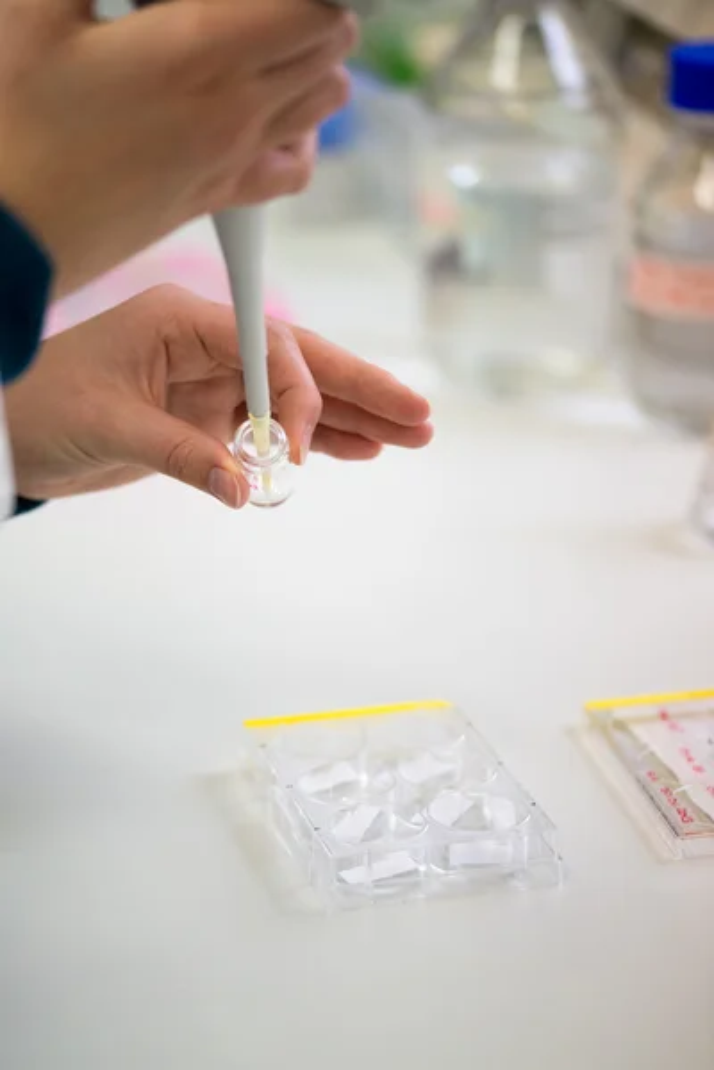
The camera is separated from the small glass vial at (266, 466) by 885 millimeters.
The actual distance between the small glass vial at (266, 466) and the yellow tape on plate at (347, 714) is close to 106 millimeters.
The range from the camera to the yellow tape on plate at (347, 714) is 921 millimeters.
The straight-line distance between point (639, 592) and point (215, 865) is 279 millimeters.
